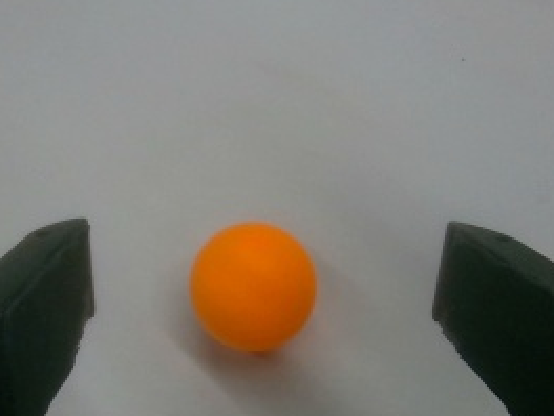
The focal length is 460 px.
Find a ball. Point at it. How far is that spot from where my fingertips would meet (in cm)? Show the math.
Where the fingertips would meet: pixel (257, 238), depth ≈ 11.2 cm
Ball: pixel (254, 286), depth ≈ 13.5 cm
Ahead = object depth - fingertip depth = 13.5 - 11.2 = 2.3 cm
Right of the fingertips ≈ 0.1 cm
Down from the fingertips ≈ 1.6 cm
Total distance = √(ahead² + right² + down²) = √(2.3² + 0.1² + 1.6²) = 2.8 cm
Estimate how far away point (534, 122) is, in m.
0.22
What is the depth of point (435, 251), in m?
0.18
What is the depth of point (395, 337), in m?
0.16
